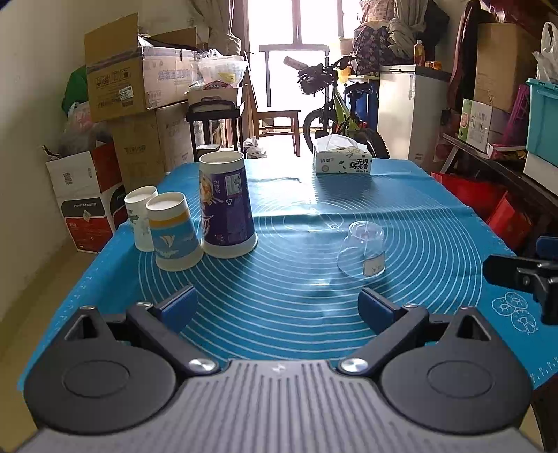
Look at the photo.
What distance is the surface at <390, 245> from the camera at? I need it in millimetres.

339

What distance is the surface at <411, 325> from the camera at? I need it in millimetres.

76

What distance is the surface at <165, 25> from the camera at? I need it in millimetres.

1208

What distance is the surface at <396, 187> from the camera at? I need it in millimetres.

505

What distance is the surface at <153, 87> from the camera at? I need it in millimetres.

685

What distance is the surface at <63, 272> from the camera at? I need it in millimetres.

912

